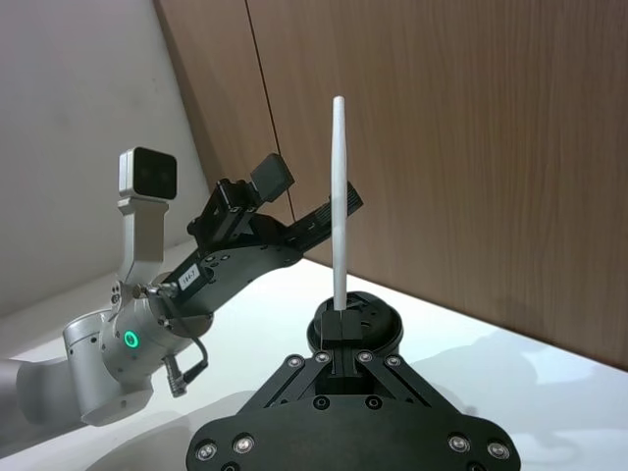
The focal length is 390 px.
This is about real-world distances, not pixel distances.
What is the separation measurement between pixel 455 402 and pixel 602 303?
0.168 m

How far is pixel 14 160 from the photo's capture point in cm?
74.0

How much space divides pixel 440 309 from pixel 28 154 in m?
0.811

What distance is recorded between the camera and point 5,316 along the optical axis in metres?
0.785

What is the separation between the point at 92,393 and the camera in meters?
0.299

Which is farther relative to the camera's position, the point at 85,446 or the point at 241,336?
the point at 241,336

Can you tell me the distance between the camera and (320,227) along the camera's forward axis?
26.6 cm

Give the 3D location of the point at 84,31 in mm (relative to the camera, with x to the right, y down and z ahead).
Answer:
(-458, -404, 756)

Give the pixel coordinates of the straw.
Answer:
(339, 206)

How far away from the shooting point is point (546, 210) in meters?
0.368

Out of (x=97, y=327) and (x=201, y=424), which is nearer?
(x=97, y=327)

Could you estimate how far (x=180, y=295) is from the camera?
26.7cm

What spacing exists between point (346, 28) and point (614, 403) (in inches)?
18.69

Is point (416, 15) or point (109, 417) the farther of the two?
point (416, 15)

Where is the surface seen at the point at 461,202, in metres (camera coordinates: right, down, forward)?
(0.165, -0.038, 0.436)

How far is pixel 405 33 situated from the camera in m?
0.406

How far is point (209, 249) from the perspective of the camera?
0.228m

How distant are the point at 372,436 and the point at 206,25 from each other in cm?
76.1
